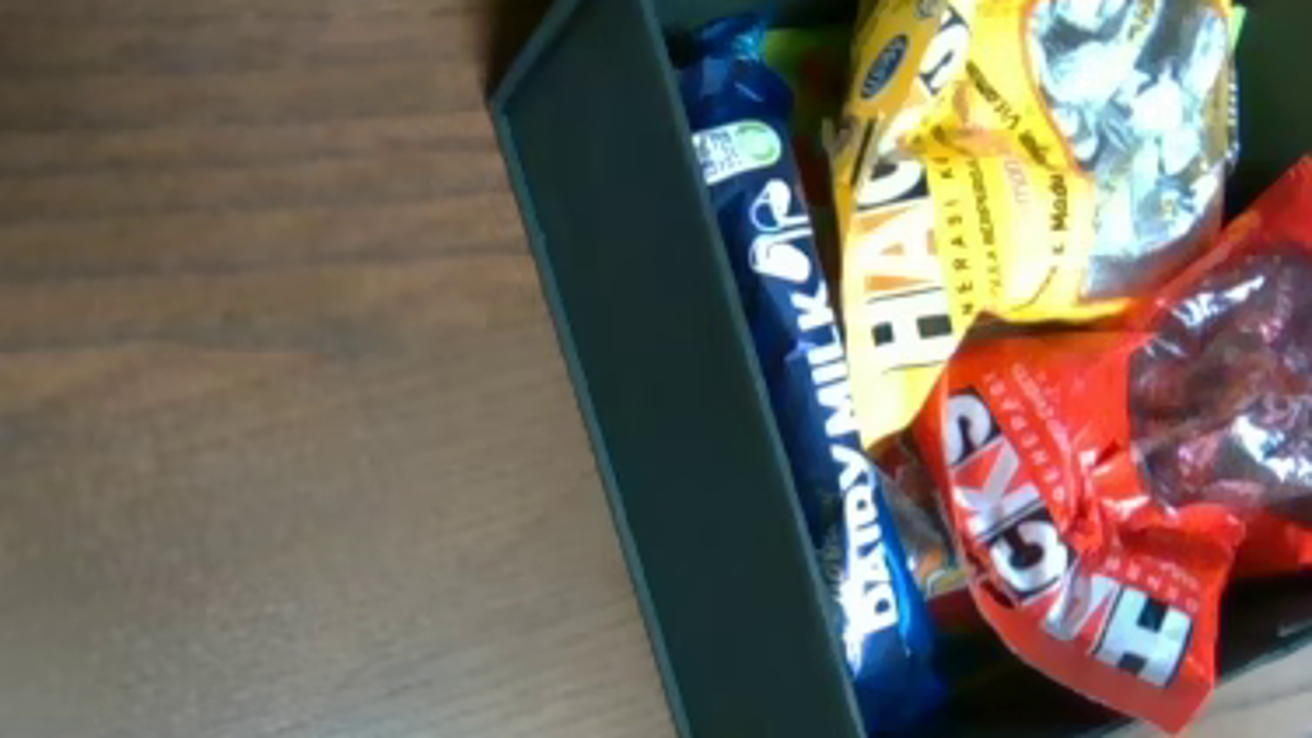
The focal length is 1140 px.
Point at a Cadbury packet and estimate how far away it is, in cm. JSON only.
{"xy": [732, 85], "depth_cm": 24.9}
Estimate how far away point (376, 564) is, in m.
0.27
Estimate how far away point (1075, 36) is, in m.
0.26
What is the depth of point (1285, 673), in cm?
36.6
